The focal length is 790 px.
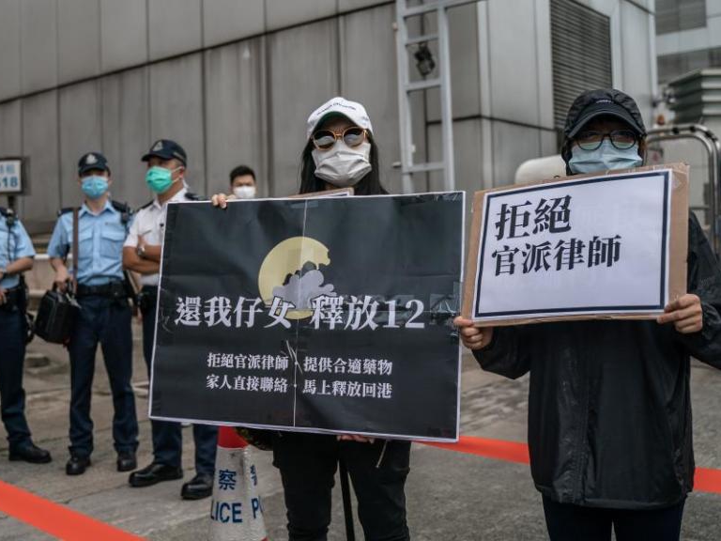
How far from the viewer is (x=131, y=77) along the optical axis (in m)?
14.0

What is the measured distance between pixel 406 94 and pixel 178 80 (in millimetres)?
5052

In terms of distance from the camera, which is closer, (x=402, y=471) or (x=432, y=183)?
(x=402, y=471)

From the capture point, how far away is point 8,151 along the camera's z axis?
16.5 meters

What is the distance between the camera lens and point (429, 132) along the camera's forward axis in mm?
10450

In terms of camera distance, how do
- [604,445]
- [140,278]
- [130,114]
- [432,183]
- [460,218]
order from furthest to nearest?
[130,114]
[432,183]
[140,278]
[460,218]
[604,445]

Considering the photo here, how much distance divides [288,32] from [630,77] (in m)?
5.88

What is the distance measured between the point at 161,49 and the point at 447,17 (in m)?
5.68

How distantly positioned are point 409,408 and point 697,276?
0.96 m

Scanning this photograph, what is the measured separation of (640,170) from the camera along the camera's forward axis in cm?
214

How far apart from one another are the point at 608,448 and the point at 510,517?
7.18 feet

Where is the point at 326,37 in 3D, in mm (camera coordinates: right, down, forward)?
(-487, -3318, 11275)

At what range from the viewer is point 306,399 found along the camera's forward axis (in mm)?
2676

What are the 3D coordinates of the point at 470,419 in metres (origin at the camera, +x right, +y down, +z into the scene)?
(0.89, 1.20, 6.40)

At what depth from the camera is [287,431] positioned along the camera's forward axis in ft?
8.99

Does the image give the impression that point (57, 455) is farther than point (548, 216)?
Yes

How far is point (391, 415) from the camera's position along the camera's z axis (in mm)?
2560

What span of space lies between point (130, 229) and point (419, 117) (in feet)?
19.5

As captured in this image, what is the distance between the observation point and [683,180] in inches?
82.1

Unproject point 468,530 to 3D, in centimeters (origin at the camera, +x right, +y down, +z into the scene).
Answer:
(55, 131, 401)

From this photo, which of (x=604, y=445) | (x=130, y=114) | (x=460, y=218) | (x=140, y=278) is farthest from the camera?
(x=130, y=114)

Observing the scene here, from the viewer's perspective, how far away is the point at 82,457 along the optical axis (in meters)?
5.41

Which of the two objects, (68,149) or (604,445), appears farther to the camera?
(68,149)
